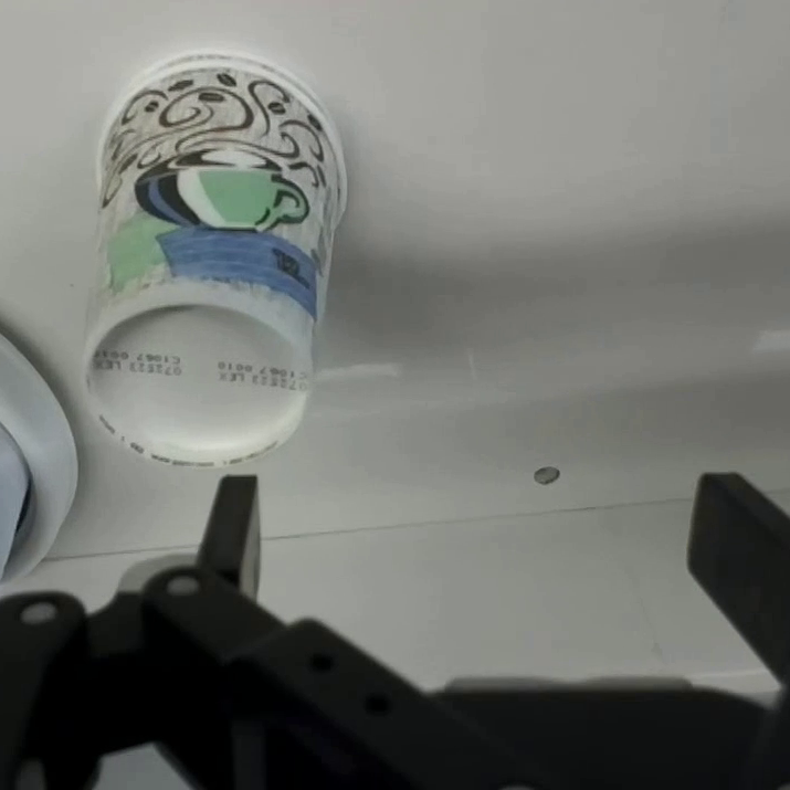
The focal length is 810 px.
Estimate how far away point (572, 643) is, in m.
0.411
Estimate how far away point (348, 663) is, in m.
0.091
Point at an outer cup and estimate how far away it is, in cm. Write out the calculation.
Location: (220, 150)
Edge pixels: (102, 252), (329, 269)
Size in pixels = sqrt((329 - 102)^2 + (269 - 252)^2) = 228 px
Actual size: about 6.2 cm
Depth = focal length * actual size / size in pixels = 810 * 6.2 / 228 = 22.0 cm
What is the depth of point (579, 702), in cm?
9.3
